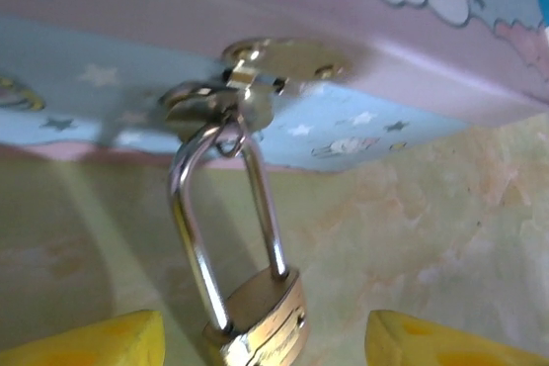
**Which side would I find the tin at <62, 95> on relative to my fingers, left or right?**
left

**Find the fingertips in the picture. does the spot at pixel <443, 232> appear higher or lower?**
higher

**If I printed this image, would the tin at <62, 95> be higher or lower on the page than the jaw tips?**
higher

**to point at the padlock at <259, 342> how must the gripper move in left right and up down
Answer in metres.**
left 0.001 m; down 0.007 m

